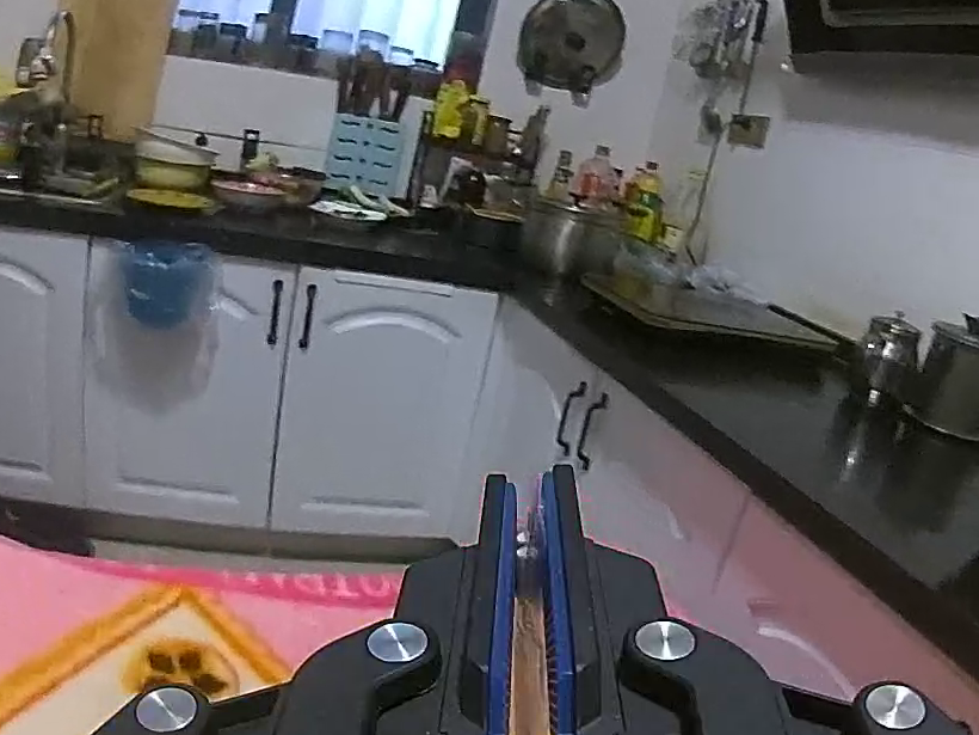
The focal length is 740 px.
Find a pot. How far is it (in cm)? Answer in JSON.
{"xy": [566, 242], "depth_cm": 153.4}
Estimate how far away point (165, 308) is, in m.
1.22
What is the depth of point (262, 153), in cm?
174.7
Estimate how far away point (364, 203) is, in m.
1.74
